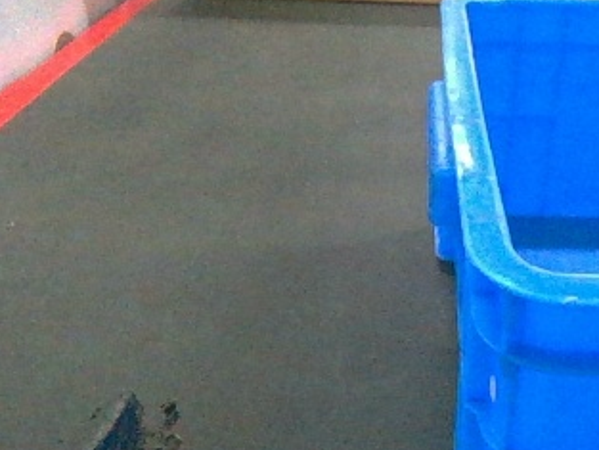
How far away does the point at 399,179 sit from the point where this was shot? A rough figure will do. About 66 centimetres.
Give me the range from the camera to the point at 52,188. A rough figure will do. About 67 centimetres.
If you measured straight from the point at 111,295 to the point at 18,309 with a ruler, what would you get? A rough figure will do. About 6 centimetres.
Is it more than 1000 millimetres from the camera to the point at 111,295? No.
